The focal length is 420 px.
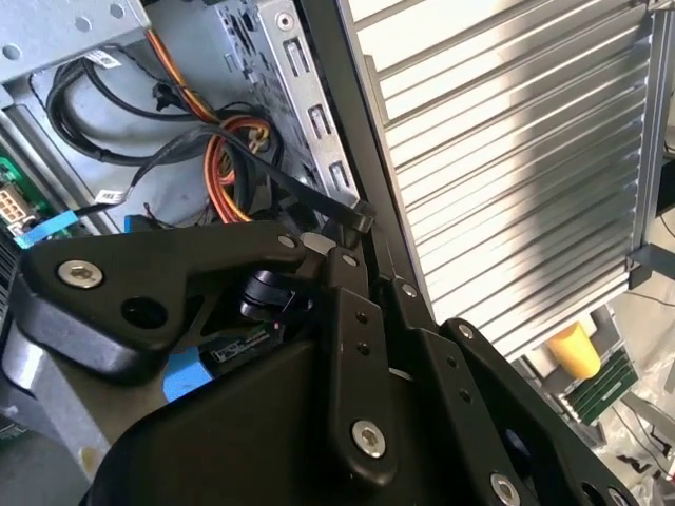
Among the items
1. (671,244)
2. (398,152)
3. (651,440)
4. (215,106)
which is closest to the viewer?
(215,106)

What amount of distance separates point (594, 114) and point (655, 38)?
8.9 cm

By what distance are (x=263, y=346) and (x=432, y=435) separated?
137mm

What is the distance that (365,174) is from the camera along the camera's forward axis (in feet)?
0.533

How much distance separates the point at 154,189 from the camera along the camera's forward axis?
30.0 cm

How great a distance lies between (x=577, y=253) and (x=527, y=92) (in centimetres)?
23.5

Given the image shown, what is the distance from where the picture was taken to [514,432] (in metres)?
0.095

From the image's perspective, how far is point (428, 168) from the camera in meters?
0.380

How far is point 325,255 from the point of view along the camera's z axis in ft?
0.412

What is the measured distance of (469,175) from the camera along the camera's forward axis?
40.3 cm

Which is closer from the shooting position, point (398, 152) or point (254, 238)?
point (254, 238)

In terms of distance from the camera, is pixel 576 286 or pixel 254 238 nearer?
pixel 254 238

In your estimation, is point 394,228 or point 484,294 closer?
point 394,228

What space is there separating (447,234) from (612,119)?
0.221m

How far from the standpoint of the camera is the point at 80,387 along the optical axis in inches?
2.48

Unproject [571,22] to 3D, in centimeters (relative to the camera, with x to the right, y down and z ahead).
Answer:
(21.0, -20.6, 37.0)

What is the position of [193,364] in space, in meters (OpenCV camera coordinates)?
(-0.065, 0.051, 0.188)

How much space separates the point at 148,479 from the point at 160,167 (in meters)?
0.278

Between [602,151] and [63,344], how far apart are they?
53.2 cm

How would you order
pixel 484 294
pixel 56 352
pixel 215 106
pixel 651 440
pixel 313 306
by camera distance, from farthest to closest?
pixel 651 440
pixel 484 294
pixel 215 106
pixel 313 306
pixel 56 352

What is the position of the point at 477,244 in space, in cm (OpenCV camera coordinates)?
(15.0, -0.9, 44.5)

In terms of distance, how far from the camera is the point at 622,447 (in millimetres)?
1996

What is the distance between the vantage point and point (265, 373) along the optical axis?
76 mm
